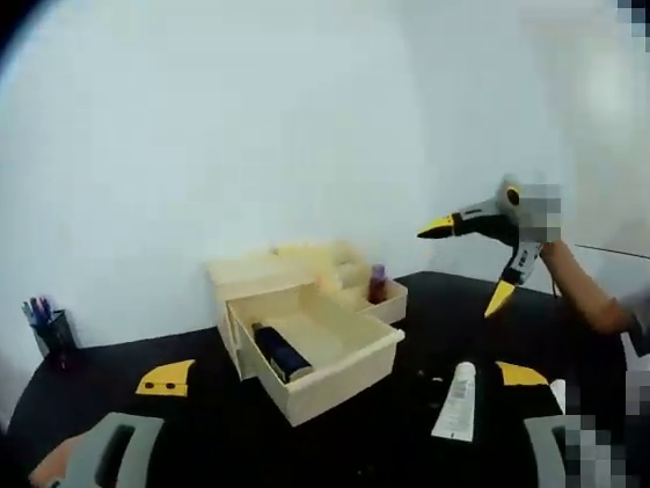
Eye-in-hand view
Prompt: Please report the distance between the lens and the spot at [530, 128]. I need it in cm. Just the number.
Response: 45.5

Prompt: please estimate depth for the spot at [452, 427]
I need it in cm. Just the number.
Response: 17.2

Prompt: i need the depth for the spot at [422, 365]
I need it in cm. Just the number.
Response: 30.2

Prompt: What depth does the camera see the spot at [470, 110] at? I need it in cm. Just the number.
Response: 59.9

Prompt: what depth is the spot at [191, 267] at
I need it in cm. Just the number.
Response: 43.4

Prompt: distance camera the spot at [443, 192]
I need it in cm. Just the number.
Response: 75.5

